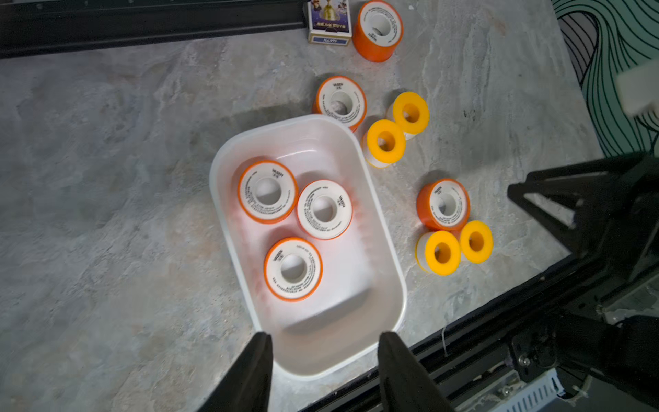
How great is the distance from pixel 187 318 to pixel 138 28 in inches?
12.59

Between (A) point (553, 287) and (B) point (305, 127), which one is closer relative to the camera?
(B) point (305, 127)

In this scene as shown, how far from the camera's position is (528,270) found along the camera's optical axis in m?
0.373

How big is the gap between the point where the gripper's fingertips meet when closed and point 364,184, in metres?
0.195

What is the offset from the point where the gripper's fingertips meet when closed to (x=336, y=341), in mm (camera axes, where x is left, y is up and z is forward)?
(-13, -98, 183)

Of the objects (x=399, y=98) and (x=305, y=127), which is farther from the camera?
(x=399, y=98)

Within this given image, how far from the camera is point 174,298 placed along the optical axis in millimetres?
264

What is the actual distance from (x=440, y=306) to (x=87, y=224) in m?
0.450

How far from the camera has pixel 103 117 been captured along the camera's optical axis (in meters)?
0.264

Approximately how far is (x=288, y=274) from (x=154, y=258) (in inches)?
6.02

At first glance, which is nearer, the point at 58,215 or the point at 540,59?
the point at 58,215

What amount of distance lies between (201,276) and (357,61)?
34.8 cm

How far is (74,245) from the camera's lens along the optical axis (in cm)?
24.8

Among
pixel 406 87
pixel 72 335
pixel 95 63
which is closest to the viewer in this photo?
pixel 72 335

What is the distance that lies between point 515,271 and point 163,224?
50.7cm

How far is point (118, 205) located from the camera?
260 mm

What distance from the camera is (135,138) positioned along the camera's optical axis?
0.883 feet

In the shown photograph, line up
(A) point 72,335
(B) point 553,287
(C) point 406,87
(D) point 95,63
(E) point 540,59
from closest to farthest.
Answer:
(A) point 72,335 → (D) point 95,63 → (C) point 406,87 → (B) point 553,287 → (E) point 540,59

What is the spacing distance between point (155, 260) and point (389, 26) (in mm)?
424

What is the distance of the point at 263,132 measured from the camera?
0.238 meters

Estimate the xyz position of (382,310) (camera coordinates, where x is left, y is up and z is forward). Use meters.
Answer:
(-0.069, -0.116, 0.282)

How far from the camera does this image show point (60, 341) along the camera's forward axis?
23.9 cm

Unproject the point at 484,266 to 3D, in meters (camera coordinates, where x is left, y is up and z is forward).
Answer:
(-0.244, -0.083, 0.355)

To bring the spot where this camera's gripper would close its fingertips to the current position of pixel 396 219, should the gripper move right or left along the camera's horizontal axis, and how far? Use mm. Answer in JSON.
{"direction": "right", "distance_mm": 101}

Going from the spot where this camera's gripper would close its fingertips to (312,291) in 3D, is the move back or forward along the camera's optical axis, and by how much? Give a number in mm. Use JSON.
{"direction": "forward", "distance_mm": 179}

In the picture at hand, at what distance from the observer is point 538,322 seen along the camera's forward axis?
35.8cm

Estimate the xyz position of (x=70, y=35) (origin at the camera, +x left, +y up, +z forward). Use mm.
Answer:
(281, 179, 253)
